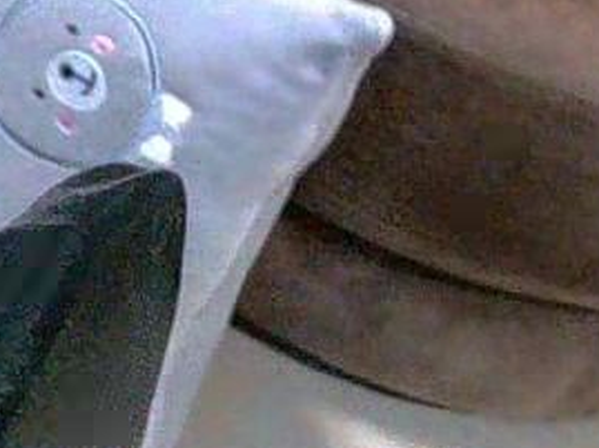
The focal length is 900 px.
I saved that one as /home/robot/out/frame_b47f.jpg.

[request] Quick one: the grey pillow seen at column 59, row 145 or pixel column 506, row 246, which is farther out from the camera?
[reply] Pixel column 506, row 246 is further.
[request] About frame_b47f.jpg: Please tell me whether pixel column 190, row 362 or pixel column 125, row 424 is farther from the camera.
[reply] My answer is pixel column 190, row 362.
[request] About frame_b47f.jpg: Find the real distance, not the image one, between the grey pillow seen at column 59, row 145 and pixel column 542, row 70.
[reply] Approximately 22.2 cm.
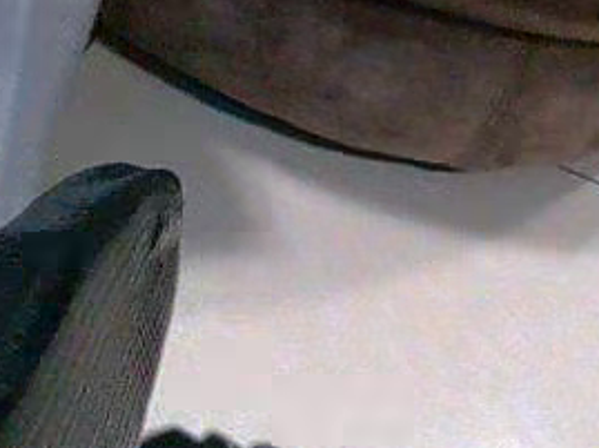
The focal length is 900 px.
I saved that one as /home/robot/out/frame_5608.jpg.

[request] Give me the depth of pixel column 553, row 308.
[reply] 64.3 cm.
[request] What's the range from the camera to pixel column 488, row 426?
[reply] Looks like 57.9 cm.
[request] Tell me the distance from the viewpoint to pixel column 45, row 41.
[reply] It's 42.1 cm away.
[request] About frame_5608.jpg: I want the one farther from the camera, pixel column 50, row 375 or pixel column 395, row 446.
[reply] Probably pixel column 395, row 446.
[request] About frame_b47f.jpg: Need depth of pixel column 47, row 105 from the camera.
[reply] Estimated at 38.2 cm.
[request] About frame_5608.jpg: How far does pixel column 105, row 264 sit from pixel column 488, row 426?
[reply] Straight line: 53.2 cm.
